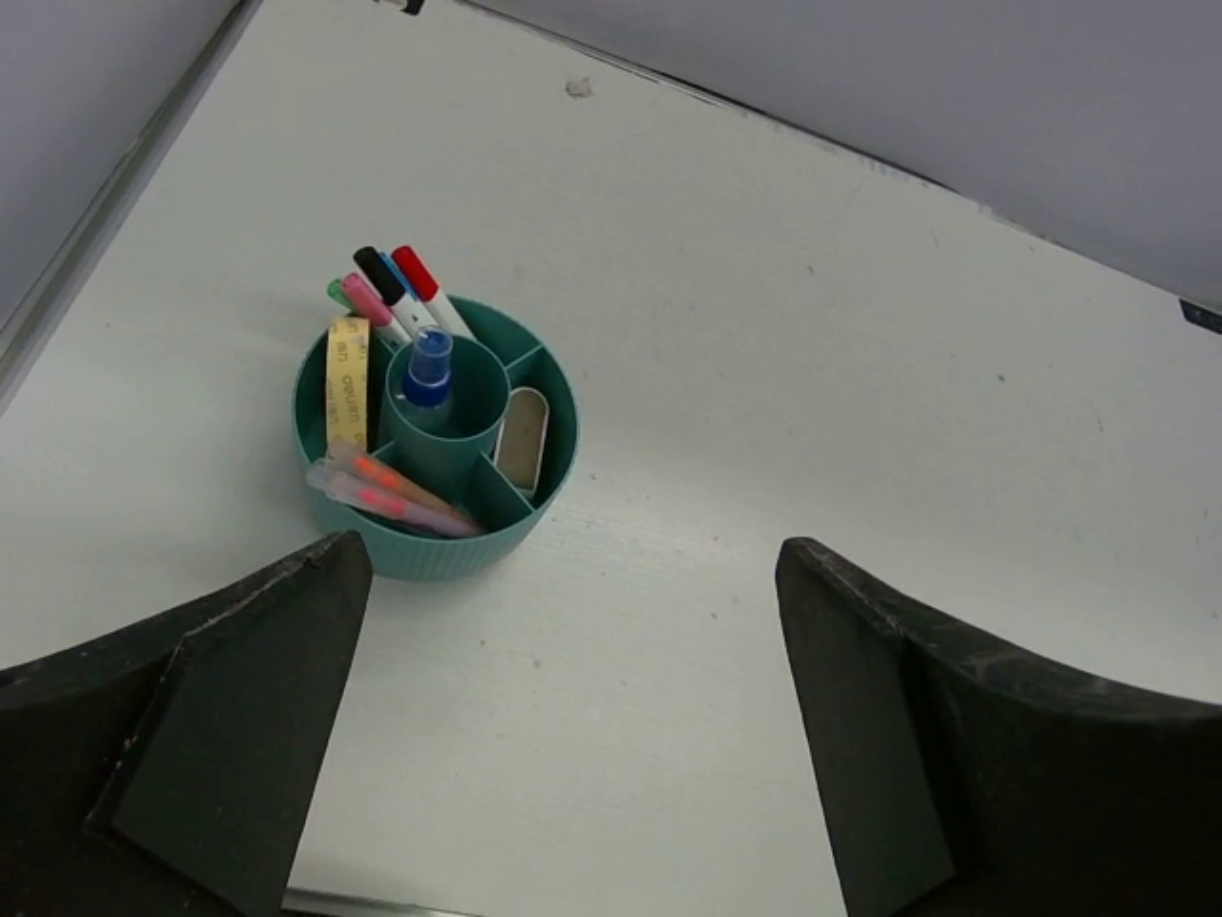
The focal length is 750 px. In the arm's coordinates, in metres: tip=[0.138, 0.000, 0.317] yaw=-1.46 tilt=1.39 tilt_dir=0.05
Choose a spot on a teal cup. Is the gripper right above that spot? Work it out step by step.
Teal cup: at (451, 556)
Where the gripper would land: (402, 750)
Offset right in the image ≈ 0.007 m
Offset up in the image ≈ 0.086 m
Image right, in the arm's axes = (cos(yaw), sin(yaw)) = (cos(-1.46), sin(-1.46)) = (0.111, -0.994)
Image up, in the arm's axes = (-sin(yaw), cos(yaw)) = (0.994, 0.111)
Move = offset right * image right + offset up * image up = 0.007 * (0.111, -0.994) + 0.086 * (0.994, 0.111) = (0.086, 0.003) m
Target = tip + move = (0.138, 0.000) + (0.086, 0.003) = (0.224, 0.003) m
Length of the move = sqrt(0.086^2 + 0.003^2) = 0.086 m
Lined up (within 0.02 m)? 0.086 >= 0.02, so no
